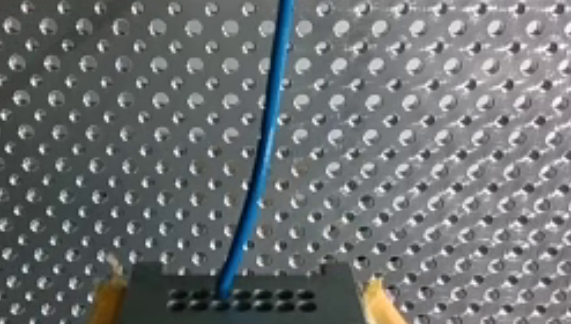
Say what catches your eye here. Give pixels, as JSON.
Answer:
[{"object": "connector", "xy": [243, 315]}]

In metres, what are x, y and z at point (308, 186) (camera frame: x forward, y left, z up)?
(0.412, -0.014, -0.014)

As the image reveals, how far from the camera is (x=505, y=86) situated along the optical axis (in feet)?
1.300

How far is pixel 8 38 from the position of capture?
14.97 inches

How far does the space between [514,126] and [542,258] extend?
0.284 feet

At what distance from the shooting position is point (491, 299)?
44.0 centimetres

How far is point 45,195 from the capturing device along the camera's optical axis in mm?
412

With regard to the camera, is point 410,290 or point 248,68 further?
point 410,290

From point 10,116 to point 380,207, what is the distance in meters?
0.224

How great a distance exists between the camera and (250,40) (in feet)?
1.258

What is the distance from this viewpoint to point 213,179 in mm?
412

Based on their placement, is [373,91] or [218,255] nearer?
[373,91]

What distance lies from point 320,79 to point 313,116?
0.021 metres

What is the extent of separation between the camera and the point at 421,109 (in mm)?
398

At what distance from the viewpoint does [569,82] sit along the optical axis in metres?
0.394

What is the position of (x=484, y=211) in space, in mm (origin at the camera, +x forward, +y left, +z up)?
(419, -116, -30)

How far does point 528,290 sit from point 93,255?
27.0 cm
